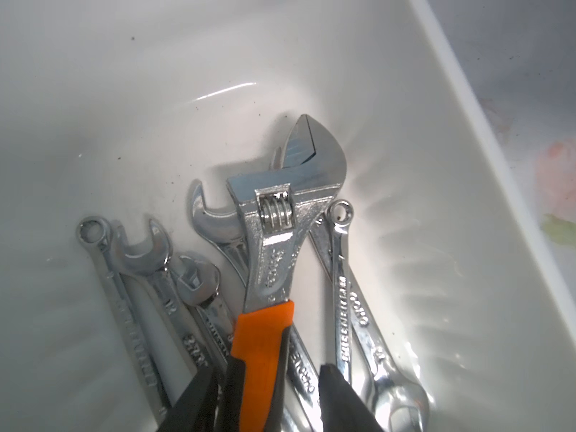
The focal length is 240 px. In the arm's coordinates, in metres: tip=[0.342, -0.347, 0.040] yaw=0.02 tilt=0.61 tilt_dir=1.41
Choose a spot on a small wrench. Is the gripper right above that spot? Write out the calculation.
Small wrench: pixel (93, 230)
Spot straight below the gripper: (267, 368)
Offset right in the image ≈ -0.079 m
Offset up in the image ≈ 0.055 m
Image right, in the arm's axes = (cos(yaw), sin(yaw)) = (cos(0.02), sin(0.02)) = (1.000, 0.020)
Image up, in the arm's axes = (-sin(yaw), cos(yaw)) = (-0.020, 1.000)
Move = offset right × image right + offset up × image up = -0.079 × (1.000, 0.020) + 0.055 × (-0.020, 1.000) = (-0.080, 0.053) m
New position = tip + move = (0.342, -0.347) + (-0.080, 0.053) = (0.262, -0.294) m
Distance to move = √((-0.080)² + 0.053²) = 0.096 m
Lined up (within 0.02 m)? 0.096 ≥ 0.02, so no
